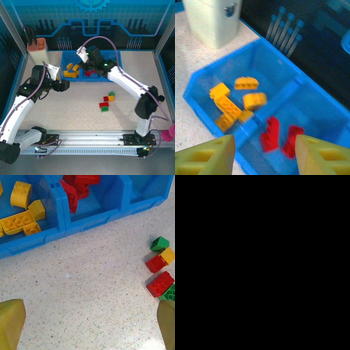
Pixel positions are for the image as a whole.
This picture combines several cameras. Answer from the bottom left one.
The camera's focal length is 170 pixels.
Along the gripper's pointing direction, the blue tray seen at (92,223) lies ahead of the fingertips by 28 cm.
